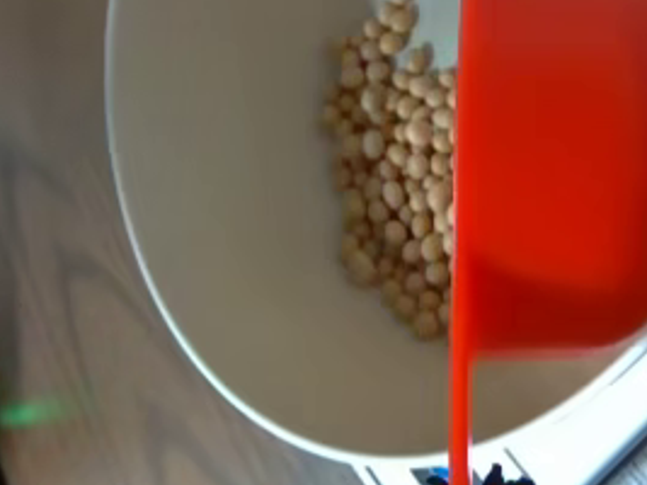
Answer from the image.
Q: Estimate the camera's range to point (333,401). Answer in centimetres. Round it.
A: 17 cm or so.
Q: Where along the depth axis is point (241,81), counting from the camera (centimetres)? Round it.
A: Roughly 22 cm.
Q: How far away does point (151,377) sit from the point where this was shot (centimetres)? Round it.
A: The depth is 39 cm.
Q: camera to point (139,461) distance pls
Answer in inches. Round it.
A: Approximately 16 in.
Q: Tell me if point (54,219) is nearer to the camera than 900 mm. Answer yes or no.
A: Yes
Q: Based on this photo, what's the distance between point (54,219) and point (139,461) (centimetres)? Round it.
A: That's roughly 14 cm.
